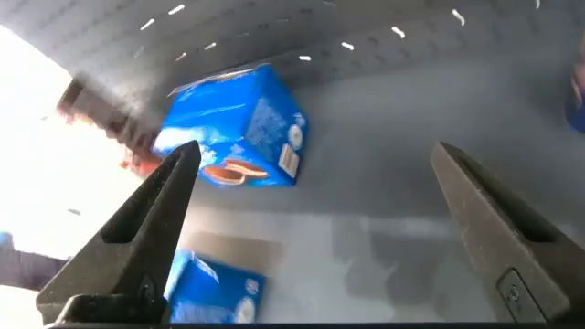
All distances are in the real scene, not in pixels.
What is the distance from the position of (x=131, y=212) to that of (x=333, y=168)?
220 mm

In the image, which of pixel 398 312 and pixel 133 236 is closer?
pixel 133 236

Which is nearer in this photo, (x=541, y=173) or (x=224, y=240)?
(x=541, y=173)

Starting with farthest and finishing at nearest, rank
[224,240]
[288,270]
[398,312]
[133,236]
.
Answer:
[224,240], [288,270], [398,312], [133,236]

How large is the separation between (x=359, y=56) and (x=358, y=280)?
0.714ft

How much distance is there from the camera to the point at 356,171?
0.905ft

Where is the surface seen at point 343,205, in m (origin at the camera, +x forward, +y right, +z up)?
(0.266, 0.045, -0.032)

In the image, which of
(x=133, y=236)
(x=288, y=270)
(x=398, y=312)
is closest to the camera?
(x=133, y=236)

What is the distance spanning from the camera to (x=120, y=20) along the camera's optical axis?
0.327 m

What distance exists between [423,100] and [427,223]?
120mm

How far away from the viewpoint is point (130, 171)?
43.1 cm

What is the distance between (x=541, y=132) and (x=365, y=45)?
167 mm

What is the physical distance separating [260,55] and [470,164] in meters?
0.280

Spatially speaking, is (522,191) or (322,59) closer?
(522,191)

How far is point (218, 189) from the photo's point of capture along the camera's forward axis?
0.346 meters

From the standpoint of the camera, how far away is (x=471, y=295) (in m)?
0.195

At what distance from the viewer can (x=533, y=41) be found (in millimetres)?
259

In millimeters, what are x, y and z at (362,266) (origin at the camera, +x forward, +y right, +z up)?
(233, 55, -76)

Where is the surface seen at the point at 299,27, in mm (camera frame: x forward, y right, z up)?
(292, 6, 140)

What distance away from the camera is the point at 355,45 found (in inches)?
11.71

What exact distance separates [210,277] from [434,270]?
0.520 ft

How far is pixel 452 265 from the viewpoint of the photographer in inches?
8.17

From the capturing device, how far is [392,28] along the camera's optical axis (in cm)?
27.5
